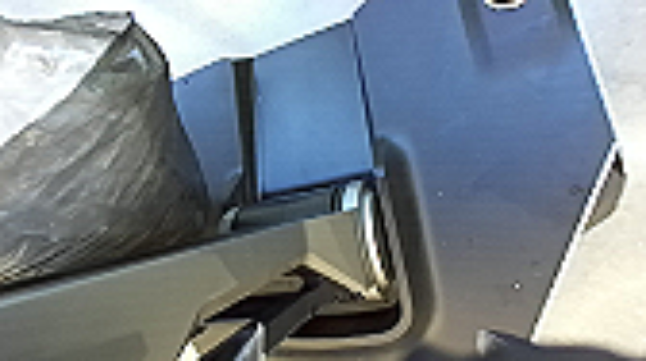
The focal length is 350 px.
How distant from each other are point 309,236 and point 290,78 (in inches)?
12.96

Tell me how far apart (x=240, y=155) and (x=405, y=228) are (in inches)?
10.30

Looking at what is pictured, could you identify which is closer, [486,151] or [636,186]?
[486,151]

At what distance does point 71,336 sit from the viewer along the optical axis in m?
0.127

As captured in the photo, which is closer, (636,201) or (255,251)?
(255,251)

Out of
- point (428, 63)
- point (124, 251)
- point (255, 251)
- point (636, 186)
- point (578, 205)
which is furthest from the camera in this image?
point (636, 186)

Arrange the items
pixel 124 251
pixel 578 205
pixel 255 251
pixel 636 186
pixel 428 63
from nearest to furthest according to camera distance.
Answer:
pixel 255 251, pixel 124 251, pixel 578 205, pixel 428 63, pixel 636 186

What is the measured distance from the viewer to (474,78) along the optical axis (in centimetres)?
37.7

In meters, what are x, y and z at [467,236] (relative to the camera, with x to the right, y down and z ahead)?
(0.149, 0.057, 0.356)

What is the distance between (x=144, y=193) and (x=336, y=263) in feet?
0.526

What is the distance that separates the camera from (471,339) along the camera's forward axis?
1.138ft

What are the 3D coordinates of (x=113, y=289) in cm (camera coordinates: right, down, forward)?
(-8.3, 4.4, 13.9)

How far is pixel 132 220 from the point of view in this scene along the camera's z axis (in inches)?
10.20

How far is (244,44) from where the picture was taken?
83.0cm

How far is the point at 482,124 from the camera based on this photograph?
367 millimetres

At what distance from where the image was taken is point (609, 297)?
21.84 inches

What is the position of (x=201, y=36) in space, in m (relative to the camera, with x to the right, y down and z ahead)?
(-0.307, -0.370, 0.888)

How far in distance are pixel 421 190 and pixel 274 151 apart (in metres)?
0.223

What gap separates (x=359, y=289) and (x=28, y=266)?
242mm

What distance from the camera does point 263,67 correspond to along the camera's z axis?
0.540m

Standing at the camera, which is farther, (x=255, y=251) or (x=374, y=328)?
(x=374, y=328)

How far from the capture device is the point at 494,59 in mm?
372

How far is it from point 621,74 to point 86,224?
2.413ft
